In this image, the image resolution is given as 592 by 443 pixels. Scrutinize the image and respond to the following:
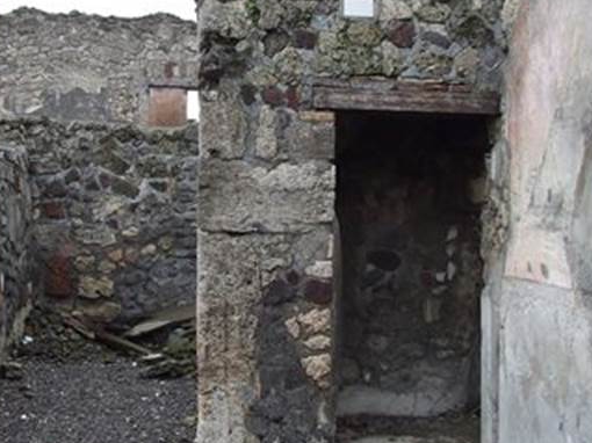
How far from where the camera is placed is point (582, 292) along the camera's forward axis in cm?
325

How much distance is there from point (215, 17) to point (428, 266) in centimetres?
204

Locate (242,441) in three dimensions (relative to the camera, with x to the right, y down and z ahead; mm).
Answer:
(-250, 1007, 4119)

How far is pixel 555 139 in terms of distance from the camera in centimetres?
353

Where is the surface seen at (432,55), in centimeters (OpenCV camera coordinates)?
(64, -79, 425)

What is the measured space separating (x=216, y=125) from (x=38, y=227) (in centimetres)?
438

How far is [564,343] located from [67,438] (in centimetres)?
282

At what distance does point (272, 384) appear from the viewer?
412cm

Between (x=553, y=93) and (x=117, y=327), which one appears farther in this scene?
(x=117, y=327)

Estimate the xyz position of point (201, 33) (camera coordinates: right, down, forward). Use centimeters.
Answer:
(-44, -87, 406)

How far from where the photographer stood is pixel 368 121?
518 centimetres

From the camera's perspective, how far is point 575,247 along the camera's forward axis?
332cm

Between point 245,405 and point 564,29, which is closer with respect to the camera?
point 564,29

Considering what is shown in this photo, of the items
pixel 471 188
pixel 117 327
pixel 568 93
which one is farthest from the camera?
pixel 117 327

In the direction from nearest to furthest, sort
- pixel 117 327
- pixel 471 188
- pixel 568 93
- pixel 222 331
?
pixel 568 93, pixel 222 331, pixel 471 188, pixel 117 327

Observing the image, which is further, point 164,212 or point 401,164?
point 164,212

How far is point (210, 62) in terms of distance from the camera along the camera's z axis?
4068mm

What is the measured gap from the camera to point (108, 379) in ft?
21.6

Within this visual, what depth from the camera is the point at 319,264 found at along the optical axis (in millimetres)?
4124

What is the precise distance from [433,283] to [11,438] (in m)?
2.53

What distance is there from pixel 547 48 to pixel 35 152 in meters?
5.53

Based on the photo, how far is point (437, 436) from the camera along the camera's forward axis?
494 centimetres

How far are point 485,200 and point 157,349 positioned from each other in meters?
3.89
